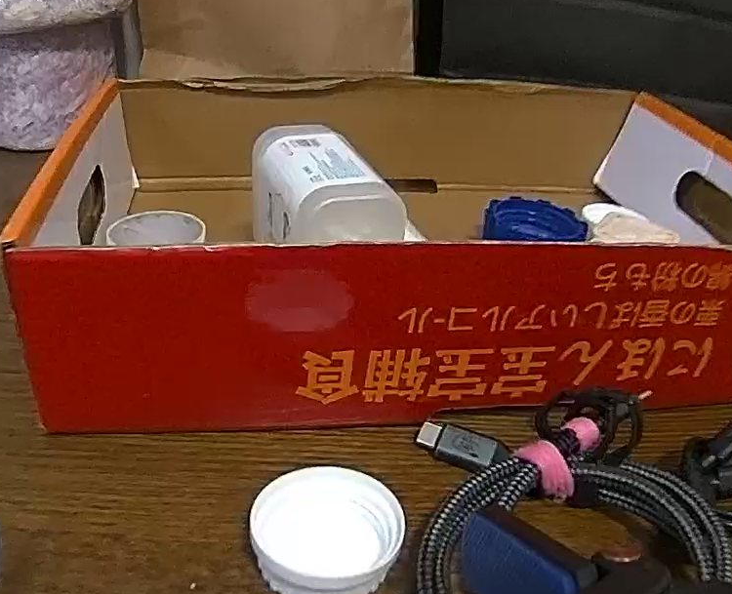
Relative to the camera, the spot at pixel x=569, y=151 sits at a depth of forty-five centimetres.
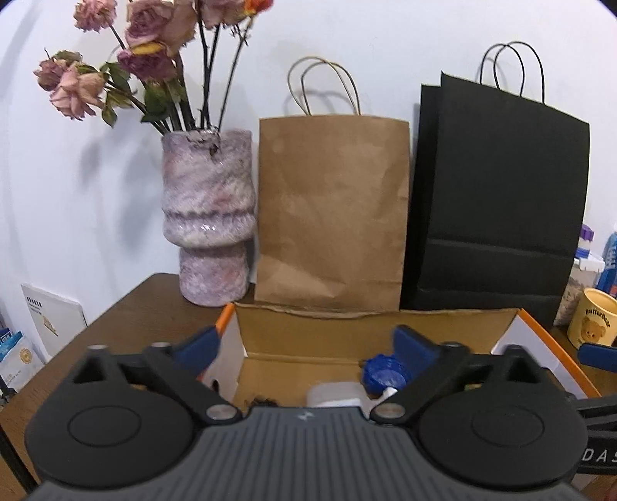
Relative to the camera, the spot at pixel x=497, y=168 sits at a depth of twenty-seven centimetres.
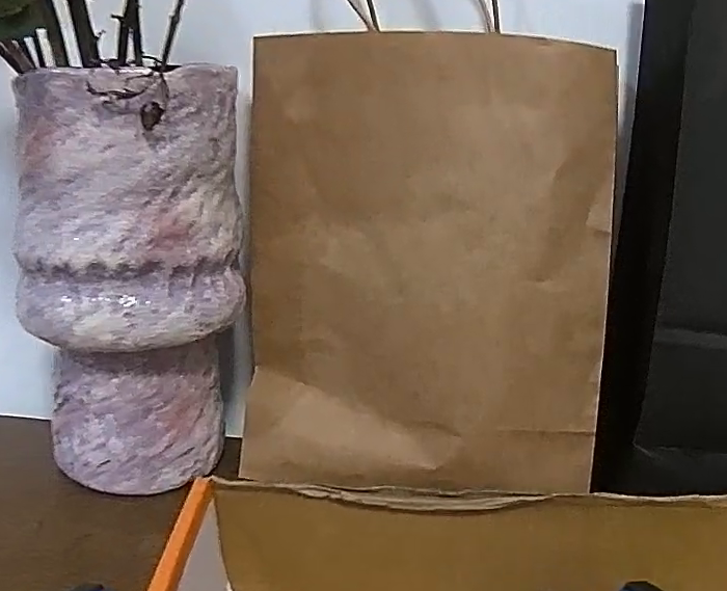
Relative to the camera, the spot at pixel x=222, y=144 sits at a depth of forty centimetres.
